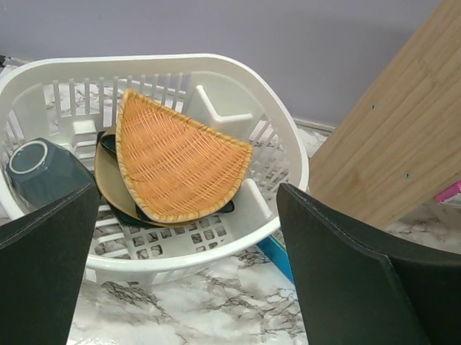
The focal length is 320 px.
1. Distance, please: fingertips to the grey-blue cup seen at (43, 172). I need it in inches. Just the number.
10.8
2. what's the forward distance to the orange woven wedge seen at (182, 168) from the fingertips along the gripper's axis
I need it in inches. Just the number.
8.7
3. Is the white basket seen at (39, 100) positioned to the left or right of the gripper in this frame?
left
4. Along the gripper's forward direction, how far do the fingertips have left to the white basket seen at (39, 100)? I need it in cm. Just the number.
27.3
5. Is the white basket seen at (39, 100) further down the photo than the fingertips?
no
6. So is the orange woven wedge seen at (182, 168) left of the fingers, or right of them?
left
